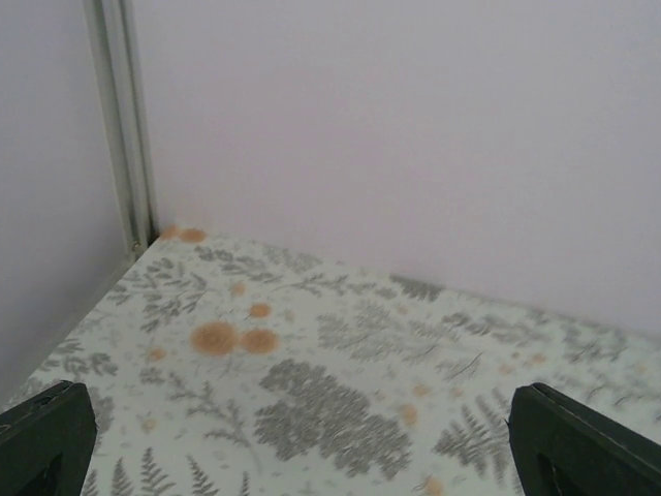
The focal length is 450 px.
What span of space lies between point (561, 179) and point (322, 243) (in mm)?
238

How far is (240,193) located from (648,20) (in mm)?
370

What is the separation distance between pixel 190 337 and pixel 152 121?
22.9 cm

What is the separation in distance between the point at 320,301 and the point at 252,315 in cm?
7.2

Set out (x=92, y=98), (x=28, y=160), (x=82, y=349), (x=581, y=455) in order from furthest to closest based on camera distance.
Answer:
(x=92, y=98), (x=82, y=349), (x=28, y=160), (x=581, y=455)

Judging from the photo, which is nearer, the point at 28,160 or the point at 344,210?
the point at 28,160

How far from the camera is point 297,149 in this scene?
440 millimetres

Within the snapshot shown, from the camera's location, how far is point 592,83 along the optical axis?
35.6cm

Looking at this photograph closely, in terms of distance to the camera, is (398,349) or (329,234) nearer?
(398,349)

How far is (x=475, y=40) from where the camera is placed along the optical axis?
354 millimetres

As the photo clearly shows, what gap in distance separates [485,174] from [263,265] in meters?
0.241

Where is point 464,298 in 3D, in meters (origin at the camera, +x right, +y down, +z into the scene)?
(0.141, 0.053, 0.490)

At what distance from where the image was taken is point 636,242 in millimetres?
427

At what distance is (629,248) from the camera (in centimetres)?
43.2

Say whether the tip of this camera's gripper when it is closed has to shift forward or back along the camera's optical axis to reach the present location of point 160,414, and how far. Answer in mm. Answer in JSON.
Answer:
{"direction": "forward", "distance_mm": 237}

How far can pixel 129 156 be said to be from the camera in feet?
1.498

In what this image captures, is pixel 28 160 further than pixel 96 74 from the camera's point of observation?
No

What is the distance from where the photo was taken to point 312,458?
324 millimetres

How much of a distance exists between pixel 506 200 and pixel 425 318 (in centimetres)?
13.7

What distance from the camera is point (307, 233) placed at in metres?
0.498

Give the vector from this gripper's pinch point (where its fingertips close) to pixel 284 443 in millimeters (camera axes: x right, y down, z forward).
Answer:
(-29, 111, 235)

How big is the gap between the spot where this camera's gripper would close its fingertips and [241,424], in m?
0.269

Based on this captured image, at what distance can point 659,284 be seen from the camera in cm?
44.7

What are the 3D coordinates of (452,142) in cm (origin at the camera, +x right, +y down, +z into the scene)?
(10.7, -9.4, 40.5)

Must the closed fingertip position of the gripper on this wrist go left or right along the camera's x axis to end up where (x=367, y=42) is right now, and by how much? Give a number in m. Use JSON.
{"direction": "right", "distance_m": 0.035}

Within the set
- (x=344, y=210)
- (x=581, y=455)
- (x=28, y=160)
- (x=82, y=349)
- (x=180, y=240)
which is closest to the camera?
(x=581, y=455)

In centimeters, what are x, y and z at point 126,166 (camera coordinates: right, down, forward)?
(-21.9, -8.7, 46.1)
